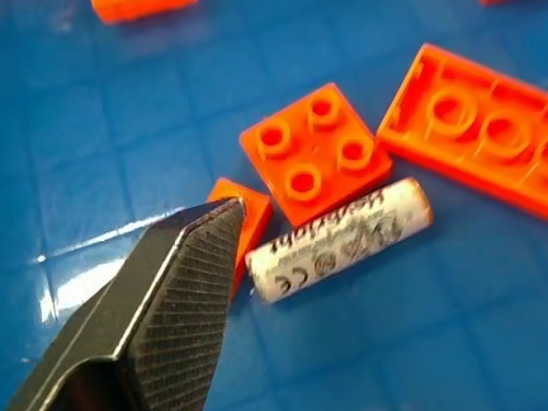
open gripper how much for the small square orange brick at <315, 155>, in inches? About 1.2 in
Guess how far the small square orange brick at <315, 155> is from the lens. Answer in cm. About 13.7 cm
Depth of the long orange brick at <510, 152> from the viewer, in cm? About 13.3 cm
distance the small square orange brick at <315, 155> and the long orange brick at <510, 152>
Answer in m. About 0.052 m
